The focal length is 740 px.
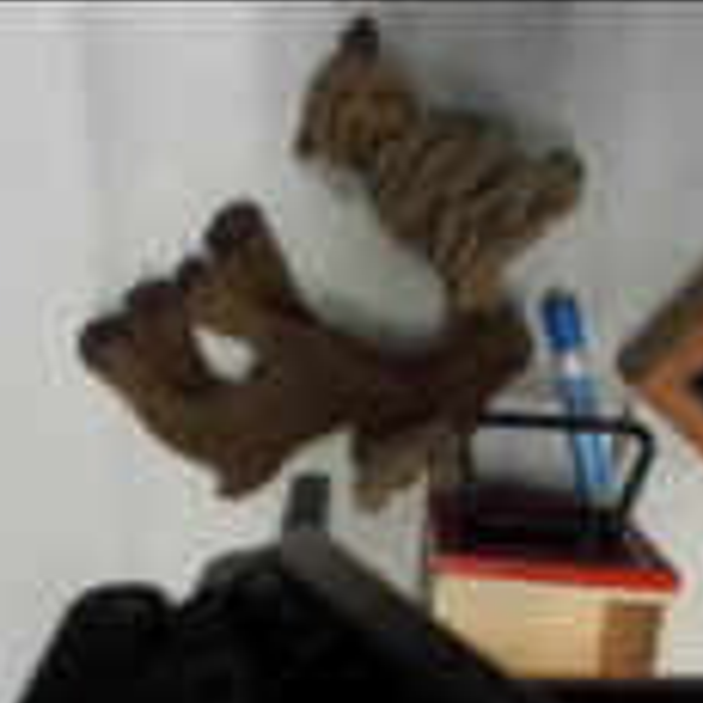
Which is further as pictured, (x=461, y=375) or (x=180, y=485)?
(x=180, y=485)

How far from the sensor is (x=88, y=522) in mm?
448

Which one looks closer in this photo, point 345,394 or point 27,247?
point 345,394

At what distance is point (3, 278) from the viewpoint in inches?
16.50

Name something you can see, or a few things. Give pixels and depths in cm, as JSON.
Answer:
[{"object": "blue pen-like stick", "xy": [583, 400], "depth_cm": 39.4}]

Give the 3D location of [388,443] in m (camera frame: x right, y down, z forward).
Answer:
(0.019, 0.046, 0.367)

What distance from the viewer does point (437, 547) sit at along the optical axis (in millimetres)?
361

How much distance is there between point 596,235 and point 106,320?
10.40 inches

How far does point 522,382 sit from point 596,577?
0.369 ft

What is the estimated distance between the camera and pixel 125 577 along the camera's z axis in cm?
45.6

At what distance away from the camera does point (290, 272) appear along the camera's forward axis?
1.332ft

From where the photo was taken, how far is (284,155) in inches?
15.50

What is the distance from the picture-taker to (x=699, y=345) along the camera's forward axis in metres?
0.360

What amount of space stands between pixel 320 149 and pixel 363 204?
0.050m

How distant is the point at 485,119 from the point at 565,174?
4.5 cm

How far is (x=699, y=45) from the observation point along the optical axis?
14.47 inches

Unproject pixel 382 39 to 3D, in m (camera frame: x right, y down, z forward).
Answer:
(0.016, -0.155, 0.377)

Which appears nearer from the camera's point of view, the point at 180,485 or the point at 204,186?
the point at 204,186
